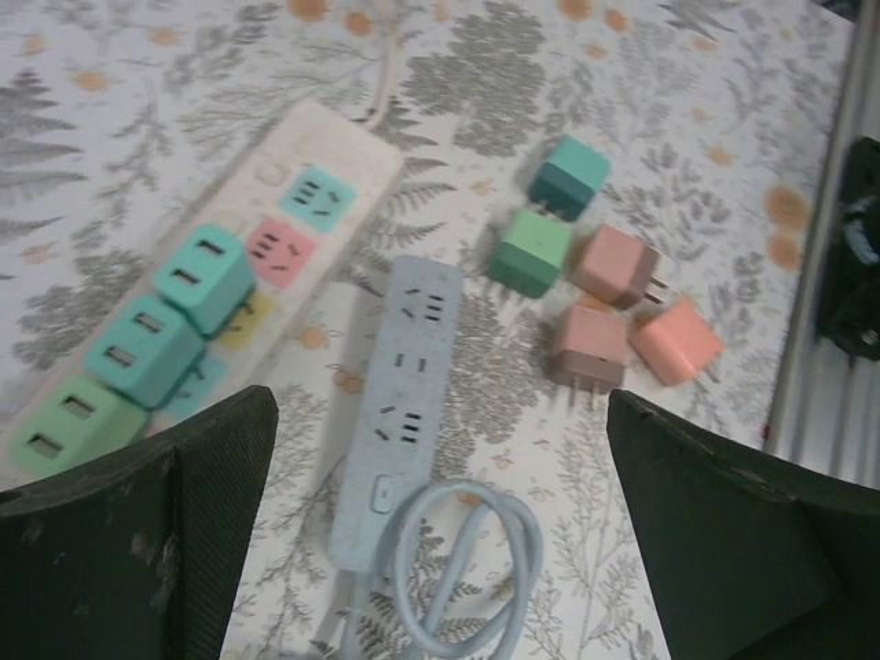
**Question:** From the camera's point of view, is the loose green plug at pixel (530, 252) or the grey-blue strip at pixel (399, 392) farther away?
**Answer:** the loose green plug

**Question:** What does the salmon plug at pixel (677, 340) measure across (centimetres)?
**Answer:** 4.5cm

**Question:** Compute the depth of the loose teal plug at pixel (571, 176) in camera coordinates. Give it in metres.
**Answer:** 0.359m

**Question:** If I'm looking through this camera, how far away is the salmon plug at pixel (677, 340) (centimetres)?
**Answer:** 33.5cm

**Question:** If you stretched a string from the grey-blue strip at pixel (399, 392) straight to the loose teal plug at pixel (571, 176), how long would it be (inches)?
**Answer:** 7.4in

